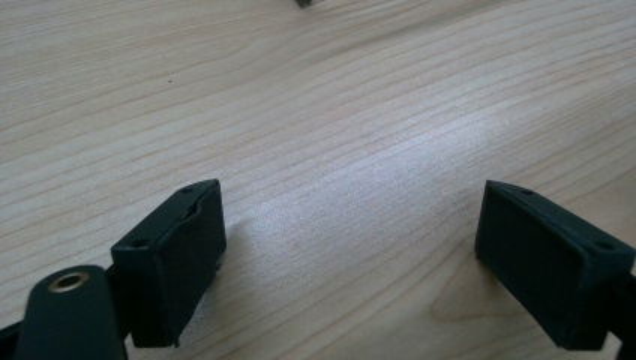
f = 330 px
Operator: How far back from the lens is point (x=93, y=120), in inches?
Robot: Somewhere near 5.0 in.
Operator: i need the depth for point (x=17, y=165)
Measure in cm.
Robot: The camera is 11.7 cm from point (x=17, y=165).
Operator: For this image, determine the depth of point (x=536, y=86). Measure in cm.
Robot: That's 13.5 cm.
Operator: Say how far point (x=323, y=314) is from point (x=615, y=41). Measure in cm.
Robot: Roughly 17.7 cm.
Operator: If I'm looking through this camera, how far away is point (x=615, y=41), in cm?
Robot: 14.8 cm from the camera.
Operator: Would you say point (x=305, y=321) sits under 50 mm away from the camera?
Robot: no
